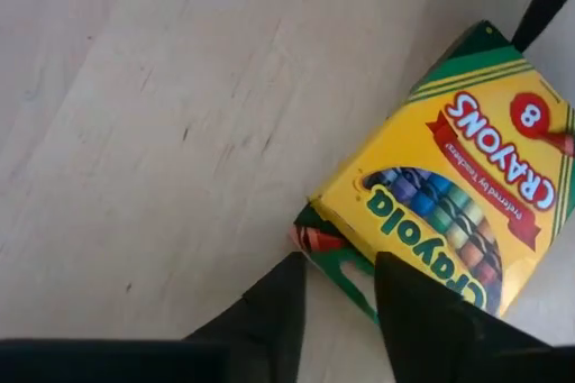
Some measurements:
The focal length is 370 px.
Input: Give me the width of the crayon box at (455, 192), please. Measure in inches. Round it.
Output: 3 inches
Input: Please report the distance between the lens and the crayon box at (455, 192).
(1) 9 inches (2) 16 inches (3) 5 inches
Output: (3)
